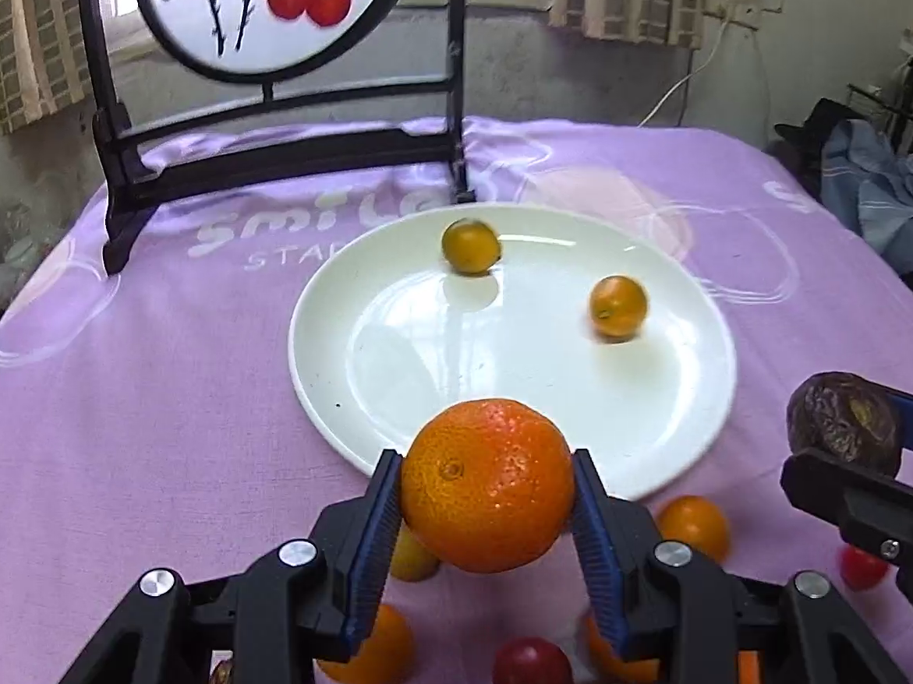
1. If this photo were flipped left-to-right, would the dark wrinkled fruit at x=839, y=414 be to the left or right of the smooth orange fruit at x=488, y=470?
left
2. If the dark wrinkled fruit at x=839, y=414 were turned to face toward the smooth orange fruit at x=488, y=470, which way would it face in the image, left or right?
left
